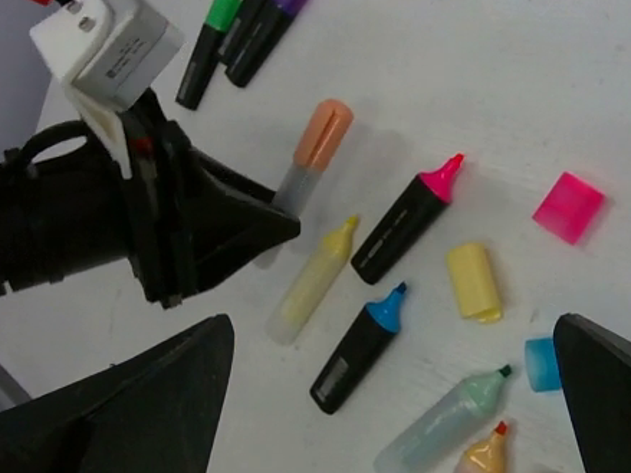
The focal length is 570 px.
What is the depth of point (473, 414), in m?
0.300
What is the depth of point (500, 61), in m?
0.335
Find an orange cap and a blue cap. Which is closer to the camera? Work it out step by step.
Orange cap: at (331, 121), depth: about 33.4 cm
Blue cap: at (541, 365), depth: about 28.3 cm
Depths: 28.3 < 33.4
Closer to the camera: blue cap
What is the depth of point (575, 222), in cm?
28.5
